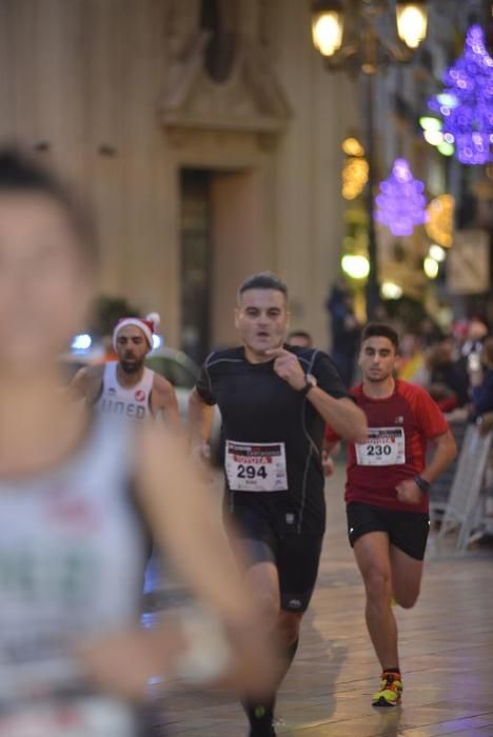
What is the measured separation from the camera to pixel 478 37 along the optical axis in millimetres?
16094

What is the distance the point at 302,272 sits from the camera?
39000mm

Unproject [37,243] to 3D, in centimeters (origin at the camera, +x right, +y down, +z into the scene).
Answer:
(-29, -17, 265)

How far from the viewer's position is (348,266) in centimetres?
4044

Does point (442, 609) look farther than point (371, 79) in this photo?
No

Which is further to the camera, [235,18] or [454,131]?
[235,18]

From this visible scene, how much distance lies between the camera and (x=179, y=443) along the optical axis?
278 centimetres

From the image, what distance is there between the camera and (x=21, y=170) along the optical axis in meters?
2.68

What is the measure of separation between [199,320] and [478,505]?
894 inches

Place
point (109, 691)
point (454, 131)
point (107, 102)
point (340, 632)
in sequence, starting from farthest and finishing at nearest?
point (107, 102) → point (454, 131) → point (340, 632) → point (109, 691)

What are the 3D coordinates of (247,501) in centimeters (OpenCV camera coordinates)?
(0, 56, 816)

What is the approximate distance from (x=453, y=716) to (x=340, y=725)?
55cm

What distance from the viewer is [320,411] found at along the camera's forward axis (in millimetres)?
7805

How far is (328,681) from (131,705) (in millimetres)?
7042

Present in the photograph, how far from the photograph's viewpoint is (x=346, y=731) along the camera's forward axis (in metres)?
8.26

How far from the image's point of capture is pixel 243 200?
38969 millimetres

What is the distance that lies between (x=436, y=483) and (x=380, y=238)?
3356 cm

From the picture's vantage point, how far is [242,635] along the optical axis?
2.65 metres

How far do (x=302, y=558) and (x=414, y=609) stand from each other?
4.54 m

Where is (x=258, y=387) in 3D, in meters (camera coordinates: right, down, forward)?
(0.05, 0.08, 8.05)

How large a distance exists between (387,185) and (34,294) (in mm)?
32162

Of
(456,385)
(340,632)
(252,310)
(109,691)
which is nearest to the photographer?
(109,691)

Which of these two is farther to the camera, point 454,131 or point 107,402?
point 454,131
